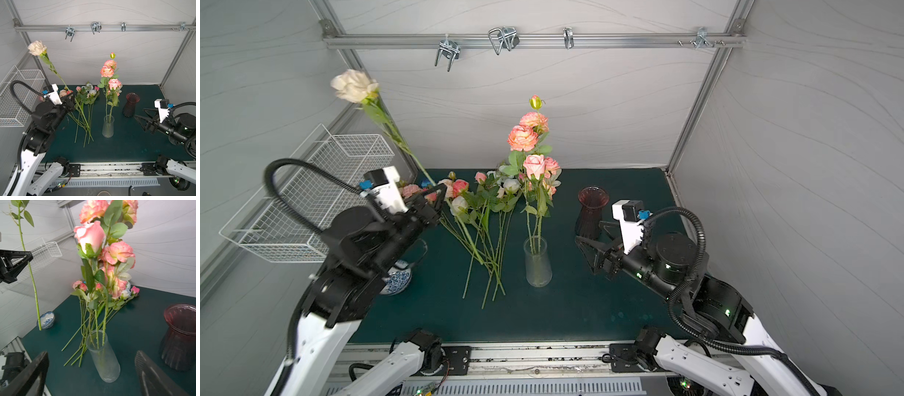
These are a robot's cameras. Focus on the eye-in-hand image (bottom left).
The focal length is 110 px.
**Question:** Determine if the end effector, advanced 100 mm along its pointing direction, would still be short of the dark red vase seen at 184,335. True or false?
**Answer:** True.

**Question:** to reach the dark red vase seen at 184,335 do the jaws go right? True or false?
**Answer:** True.

